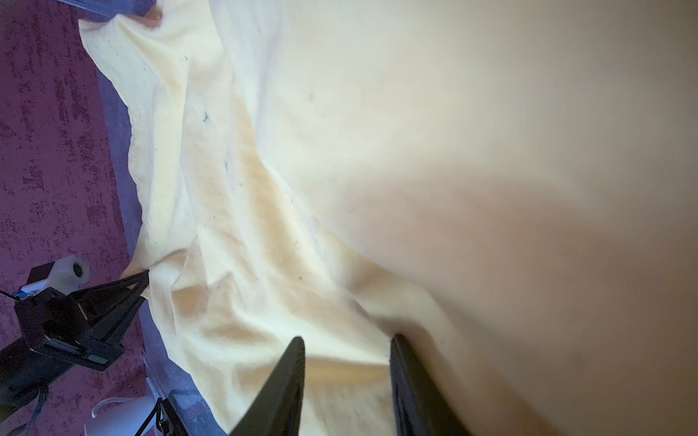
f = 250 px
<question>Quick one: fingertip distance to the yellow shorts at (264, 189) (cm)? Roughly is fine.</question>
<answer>8</answer>
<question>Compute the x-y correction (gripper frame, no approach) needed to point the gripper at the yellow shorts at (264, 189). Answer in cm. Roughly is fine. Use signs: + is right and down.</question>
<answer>(-4, -4)</answer>
